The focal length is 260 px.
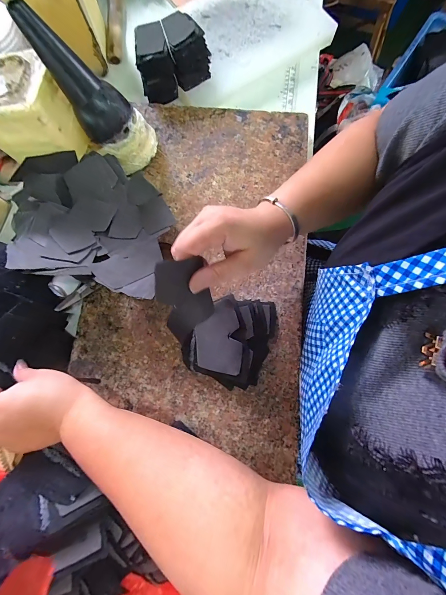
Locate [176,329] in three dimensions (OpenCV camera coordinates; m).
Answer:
(-0.044, 0.030, 0.249)

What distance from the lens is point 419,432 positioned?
0.542 feet

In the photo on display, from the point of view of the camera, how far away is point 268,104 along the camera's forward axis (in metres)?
0.459

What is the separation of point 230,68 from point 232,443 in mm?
575

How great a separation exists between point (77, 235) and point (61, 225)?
2.5 centimetres

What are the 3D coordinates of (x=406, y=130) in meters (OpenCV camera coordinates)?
(0.159, -0.145, 0.226)

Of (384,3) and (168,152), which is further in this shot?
(384,3)

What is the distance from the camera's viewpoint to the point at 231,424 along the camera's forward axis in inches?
13.08

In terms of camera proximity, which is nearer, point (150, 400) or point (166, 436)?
point (166, 436)

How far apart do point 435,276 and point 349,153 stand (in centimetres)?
19.2

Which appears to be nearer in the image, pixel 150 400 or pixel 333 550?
pixel 333 550

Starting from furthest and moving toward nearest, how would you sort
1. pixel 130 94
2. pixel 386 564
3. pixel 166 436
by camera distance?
pixel 130 94, pixel 166 436, pixel 386 564

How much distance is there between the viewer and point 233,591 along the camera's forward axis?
18.3 centimetres

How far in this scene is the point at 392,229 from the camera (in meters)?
0.192

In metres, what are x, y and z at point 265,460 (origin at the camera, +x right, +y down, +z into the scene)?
(0.050, 0.195, 0.325)

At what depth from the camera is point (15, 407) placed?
246mm

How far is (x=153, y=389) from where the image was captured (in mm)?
338

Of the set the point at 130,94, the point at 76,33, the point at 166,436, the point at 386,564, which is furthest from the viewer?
the point at 130,94

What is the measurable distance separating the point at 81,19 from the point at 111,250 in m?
0.359

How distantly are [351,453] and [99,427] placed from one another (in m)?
0.213

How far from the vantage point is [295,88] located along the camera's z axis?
0.461 meters

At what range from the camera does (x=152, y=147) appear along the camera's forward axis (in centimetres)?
36.9

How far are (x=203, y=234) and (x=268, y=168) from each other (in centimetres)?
23.7
